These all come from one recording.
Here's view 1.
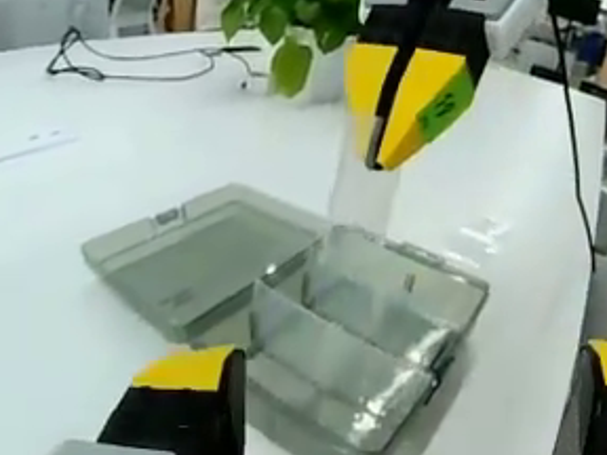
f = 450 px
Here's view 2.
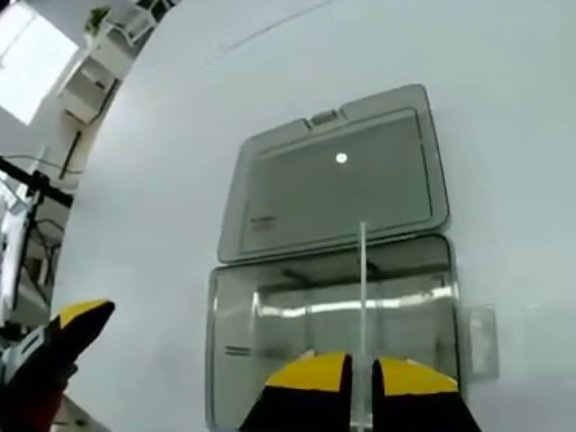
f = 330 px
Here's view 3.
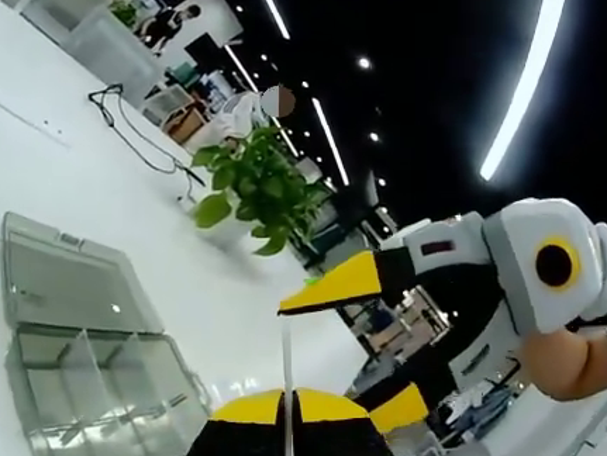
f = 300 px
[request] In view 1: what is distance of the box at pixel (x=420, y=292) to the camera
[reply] Around 30.9 cm.
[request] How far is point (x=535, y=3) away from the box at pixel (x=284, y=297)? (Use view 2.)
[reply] Around 36.4 cm, point to point.
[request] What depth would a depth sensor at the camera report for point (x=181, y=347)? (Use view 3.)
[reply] The depth is 31.7 cm.
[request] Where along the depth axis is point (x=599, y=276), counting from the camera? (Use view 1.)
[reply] About 35.9 cm from the camera.
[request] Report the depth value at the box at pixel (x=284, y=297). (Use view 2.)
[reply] The depth is 23.9 cm.
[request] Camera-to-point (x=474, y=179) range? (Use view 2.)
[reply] Point (x=474, y=179) sits about 18.9 cm away.
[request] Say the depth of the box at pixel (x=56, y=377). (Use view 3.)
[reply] Around 14.2 cm.
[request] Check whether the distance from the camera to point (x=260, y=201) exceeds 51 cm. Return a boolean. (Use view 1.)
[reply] false
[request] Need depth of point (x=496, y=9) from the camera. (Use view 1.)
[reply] 14.0 cm from the camera.
